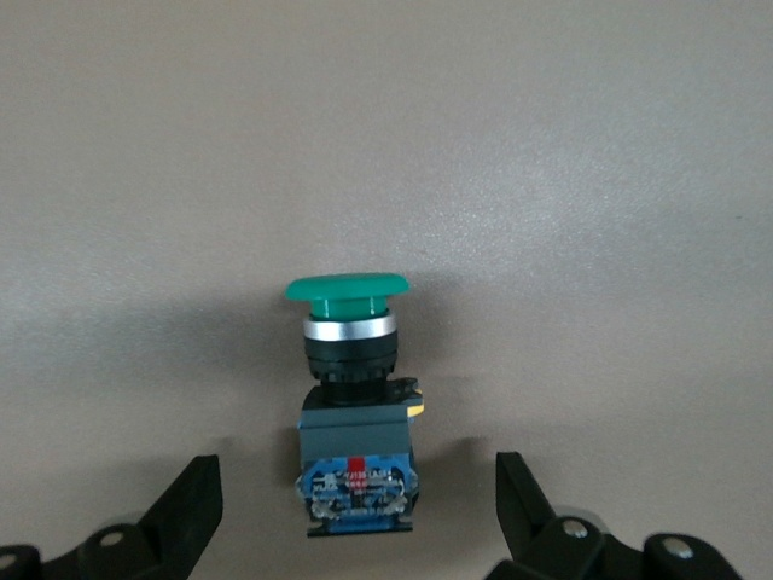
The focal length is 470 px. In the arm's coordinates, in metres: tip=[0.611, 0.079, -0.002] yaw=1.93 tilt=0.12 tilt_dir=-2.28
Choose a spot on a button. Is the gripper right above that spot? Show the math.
Button: at (349, 399)
Where the gripper would land: (358, 462)
Error right in the image: about 0.001 m
Error up in the image: about 0.028 m
Image right, in the arm's axes = (cos(yaw), sin(yaw)) = (cos(1.93), sin(1.93)) = (-0.352, 0.936)
Image up, in the arm's axes = (-sin(yaw), cos(yaw)) = (-0.936, -0.352)
Move = error right * image right + error up * image up = 0.001 * (-0.352, 0.936) + 0.028 * (-0.936, -0.352) = (-0.027, -0.009) m
Target = tip + move = (0.611, 0.079) + (-0.027, -0.009) = (0.584, 0.070) m
Distance to move = sqrt((-0.027)^2 + (-0.009)^2) = 0.028 m
Lined up (within 0.02 m)? 0.028 >= 0.02, so no
